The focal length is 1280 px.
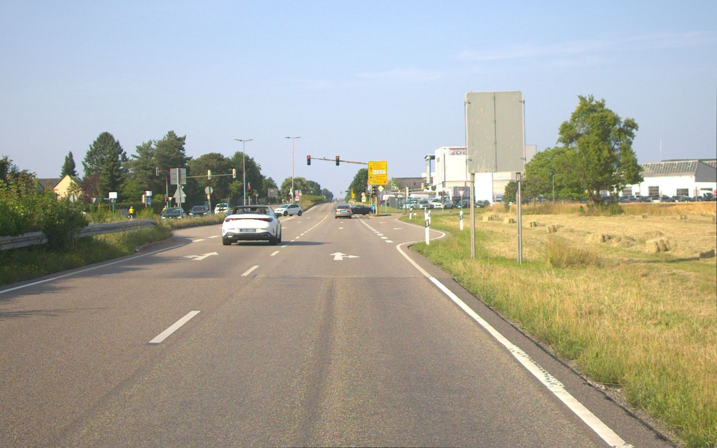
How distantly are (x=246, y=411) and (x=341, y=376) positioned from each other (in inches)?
74.9

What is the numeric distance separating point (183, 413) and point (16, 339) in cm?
515

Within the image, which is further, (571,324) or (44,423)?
(571,324)

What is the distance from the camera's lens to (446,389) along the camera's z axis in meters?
10.4

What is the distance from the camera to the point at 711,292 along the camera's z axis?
76.2 ft

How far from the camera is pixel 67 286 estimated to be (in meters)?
22.2

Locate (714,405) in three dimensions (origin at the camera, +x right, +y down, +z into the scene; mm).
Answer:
(2492, 1285, 8886)

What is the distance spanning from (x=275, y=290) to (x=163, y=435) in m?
12.9

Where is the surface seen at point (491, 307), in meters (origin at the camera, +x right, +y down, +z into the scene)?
(1.93, 1.25, 18.30)

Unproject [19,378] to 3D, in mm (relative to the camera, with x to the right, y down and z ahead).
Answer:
(-2860, 1338, 10881)

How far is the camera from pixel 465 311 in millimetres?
17543

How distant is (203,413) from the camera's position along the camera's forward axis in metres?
9.13

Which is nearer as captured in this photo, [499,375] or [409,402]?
[409,402]

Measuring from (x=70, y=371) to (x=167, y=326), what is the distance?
4.04 meters

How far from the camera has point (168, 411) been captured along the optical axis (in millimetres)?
9149

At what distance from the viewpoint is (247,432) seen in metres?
8.34

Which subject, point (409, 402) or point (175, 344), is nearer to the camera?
point (409, 402)

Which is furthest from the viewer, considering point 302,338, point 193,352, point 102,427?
point 302,338

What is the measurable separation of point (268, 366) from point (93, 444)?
376 centimetres

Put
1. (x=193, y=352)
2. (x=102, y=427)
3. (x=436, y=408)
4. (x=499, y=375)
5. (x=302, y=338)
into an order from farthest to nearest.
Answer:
(x=302, y=338) > (x=193, y=352) > (x=499, y=375) > (x=436, y=408) > (x=102, y=427)

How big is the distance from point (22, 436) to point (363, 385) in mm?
3215

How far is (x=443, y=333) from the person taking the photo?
48.3ft

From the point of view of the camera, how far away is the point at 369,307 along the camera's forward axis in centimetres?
1824
